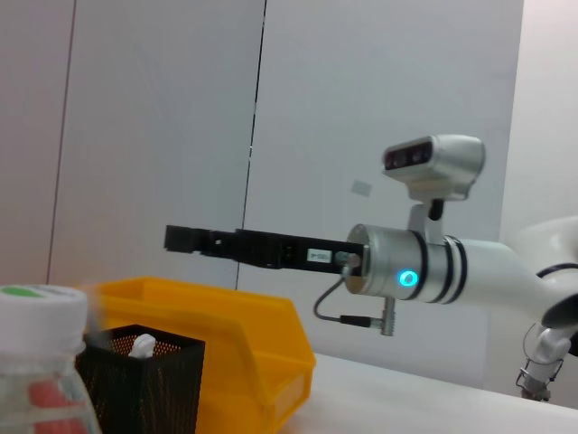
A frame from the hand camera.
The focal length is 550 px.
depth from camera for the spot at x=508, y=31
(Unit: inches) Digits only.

31.7

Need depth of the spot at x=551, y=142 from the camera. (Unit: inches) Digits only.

94.8

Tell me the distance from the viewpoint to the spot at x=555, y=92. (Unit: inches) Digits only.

94.7

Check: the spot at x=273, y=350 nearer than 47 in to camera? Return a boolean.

true

